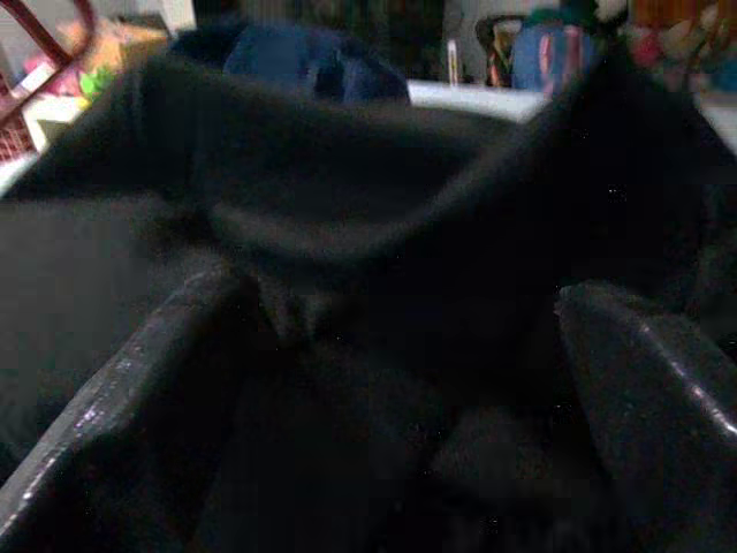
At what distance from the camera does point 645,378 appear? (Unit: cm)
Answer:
Point 645,378 sits about 7.2 cm away.
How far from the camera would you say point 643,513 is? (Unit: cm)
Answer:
Approximately 7.1 cm.
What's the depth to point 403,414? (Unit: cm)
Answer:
About 11.1 cm from the camera.
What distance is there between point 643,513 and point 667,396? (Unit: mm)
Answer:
I get 19 mm.
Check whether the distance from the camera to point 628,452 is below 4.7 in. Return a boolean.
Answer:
true
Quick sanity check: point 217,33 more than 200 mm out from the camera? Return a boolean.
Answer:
true
